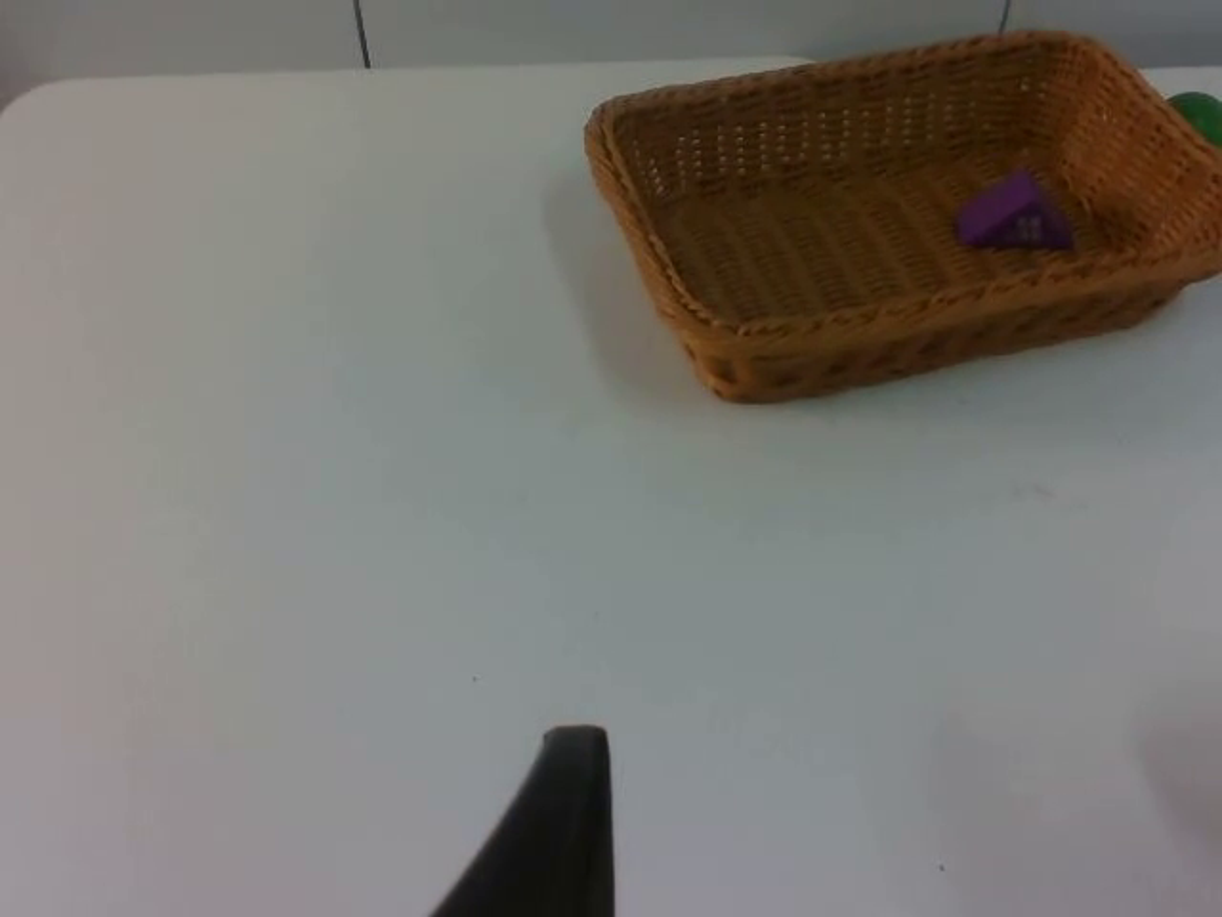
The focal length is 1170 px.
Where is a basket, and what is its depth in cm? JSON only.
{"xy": [787, 201], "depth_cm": 65.7}
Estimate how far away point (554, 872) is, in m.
0.118
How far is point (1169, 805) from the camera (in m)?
0.429
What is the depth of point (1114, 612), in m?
0.485
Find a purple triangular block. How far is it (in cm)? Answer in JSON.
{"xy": [1012, 214], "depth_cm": 60.9}
